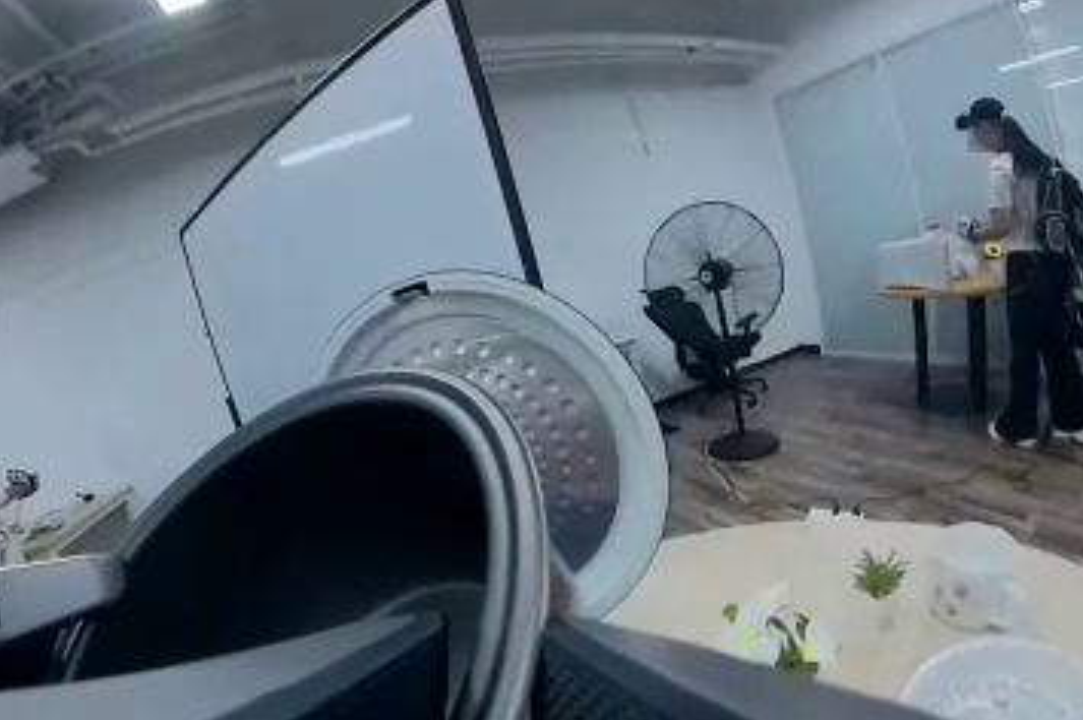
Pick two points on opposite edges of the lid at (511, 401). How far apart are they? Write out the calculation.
Real span ≈ 22.9 cm
Edges: (388, 290), (659, 535)
Span in pixels = sqrt((659 - 388)^2 + (535 - 290)^2) = 365 px
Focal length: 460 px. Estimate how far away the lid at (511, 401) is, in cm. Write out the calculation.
Distance from the camera = focal length * real span / span in pixels = 460 * 22.9 / 365 = 28.9 cm
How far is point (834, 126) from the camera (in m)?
2.893
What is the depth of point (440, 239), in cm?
73.3
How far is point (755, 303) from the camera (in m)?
2.350
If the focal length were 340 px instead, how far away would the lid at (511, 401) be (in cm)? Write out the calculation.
Distance from the camera = focal length * real span / span in pixels = 340 * 22.9 / 365 = 21.3 cm
